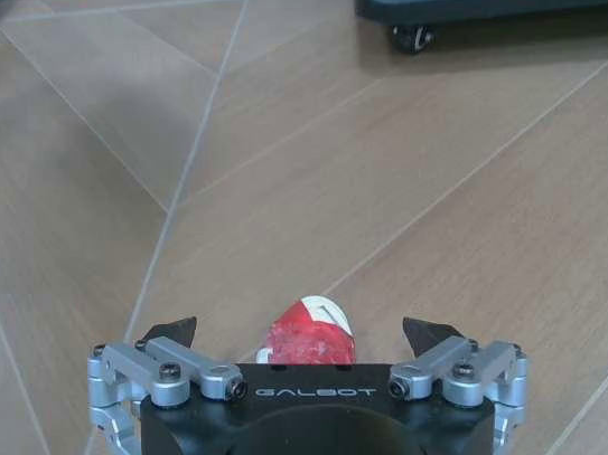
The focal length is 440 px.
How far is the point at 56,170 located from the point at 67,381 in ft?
0.714

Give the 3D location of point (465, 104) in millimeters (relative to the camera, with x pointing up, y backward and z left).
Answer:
(109, -395, -142)

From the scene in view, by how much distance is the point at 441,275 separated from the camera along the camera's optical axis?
0.944ft

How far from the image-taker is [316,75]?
45.0cm

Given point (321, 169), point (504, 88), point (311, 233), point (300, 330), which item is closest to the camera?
point (300, 330)

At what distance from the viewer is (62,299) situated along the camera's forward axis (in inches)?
11.94

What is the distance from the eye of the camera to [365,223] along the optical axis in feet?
1.052

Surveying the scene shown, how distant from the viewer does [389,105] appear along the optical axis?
40.5cm

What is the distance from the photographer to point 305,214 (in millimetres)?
332

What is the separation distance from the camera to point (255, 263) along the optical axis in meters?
0.308

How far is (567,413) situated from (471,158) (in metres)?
0.193

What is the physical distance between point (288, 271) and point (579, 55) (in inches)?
13.93

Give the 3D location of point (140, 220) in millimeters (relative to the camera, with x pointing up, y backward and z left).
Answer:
(5, -344, 131)

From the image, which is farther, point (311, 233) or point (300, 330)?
point (311, 233)

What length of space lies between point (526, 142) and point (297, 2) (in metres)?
0.359

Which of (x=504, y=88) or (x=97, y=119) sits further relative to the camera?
(x=97, y=119)

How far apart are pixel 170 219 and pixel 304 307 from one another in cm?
14.9

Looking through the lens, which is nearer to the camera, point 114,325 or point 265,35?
point 114,325

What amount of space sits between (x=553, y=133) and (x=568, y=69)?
0.313 feet

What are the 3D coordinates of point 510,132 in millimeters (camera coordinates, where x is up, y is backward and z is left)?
(78, -367, -168)

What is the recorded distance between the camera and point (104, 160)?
1.304ft

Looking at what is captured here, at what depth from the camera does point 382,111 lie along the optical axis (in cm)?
40.1

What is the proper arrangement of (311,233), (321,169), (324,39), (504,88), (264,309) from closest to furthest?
(264,309) < (311,233) < (321,169) < (504,88) < (324,39)
